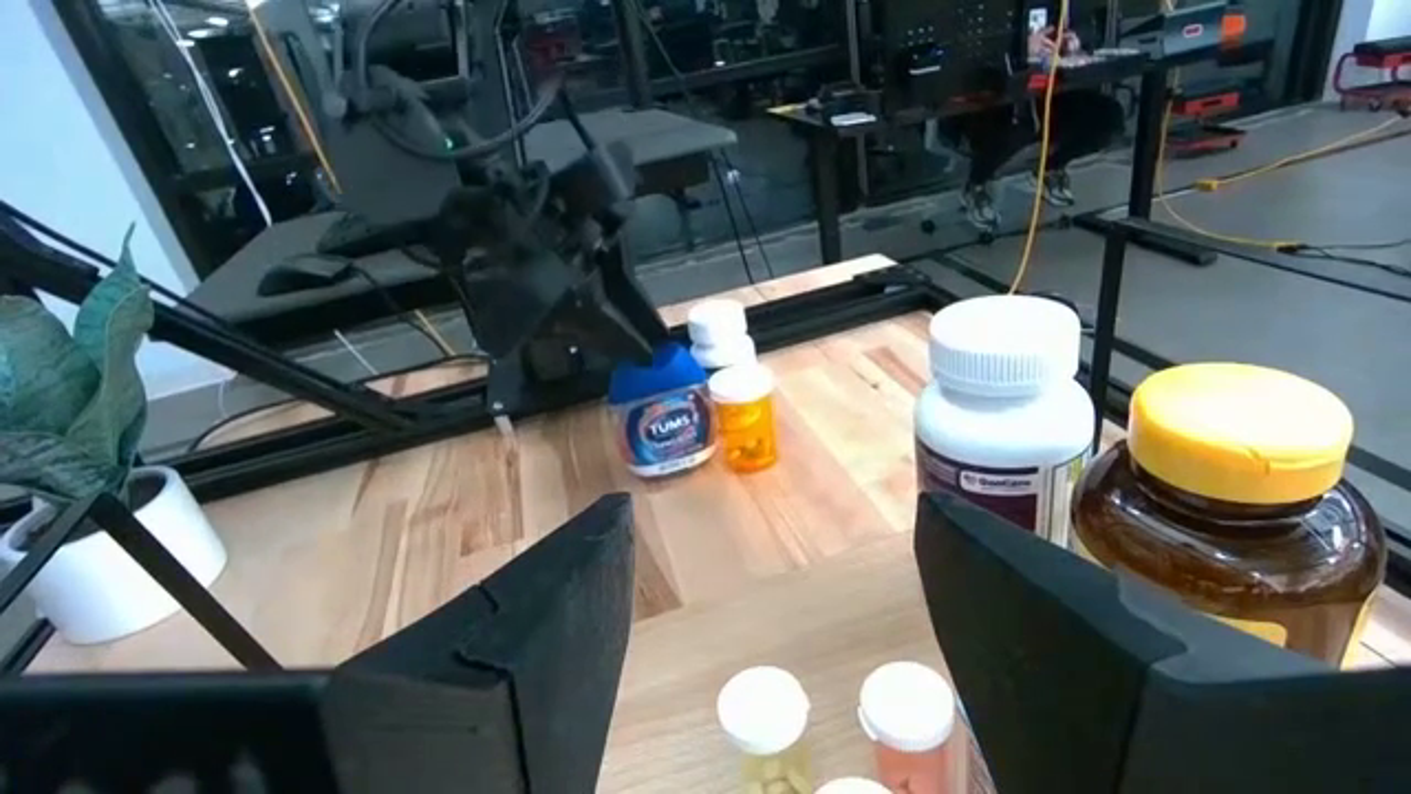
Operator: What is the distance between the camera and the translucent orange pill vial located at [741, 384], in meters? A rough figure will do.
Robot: 0.48 meters.
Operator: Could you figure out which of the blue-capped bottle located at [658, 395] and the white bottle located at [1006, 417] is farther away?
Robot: The blue-capped bottle.
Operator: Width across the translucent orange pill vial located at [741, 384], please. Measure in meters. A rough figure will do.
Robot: 0.04 meters.
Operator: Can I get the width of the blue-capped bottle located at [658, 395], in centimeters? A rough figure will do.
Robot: 7 centimeters.
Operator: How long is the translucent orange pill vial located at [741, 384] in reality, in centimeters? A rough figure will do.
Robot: 7 centimeters.
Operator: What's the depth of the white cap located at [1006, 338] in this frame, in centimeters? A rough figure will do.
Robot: 24 centimeters.
